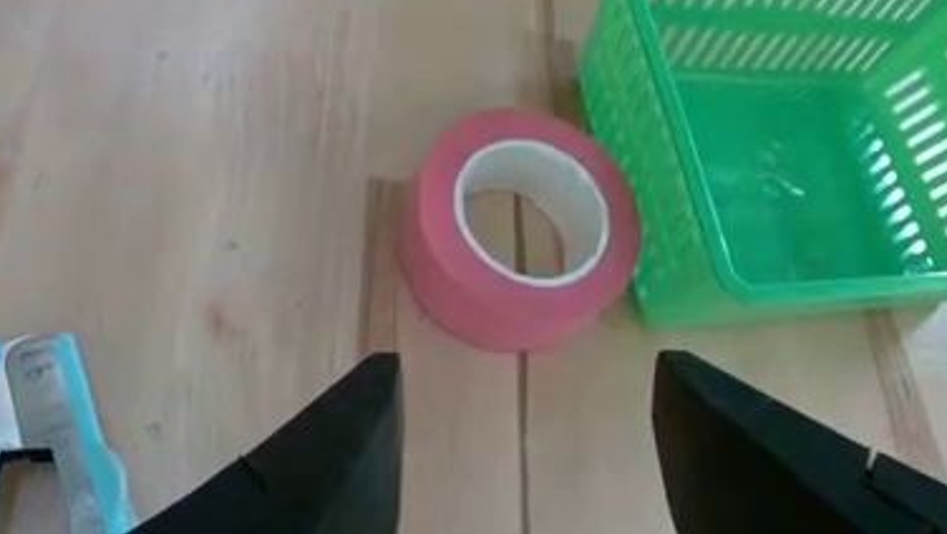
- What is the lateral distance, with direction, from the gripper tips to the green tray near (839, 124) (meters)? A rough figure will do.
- 0.12 m right
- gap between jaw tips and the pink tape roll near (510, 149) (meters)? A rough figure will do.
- 0.12 m
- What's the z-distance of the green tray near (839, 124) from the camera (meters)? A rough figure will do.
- 0.30 m
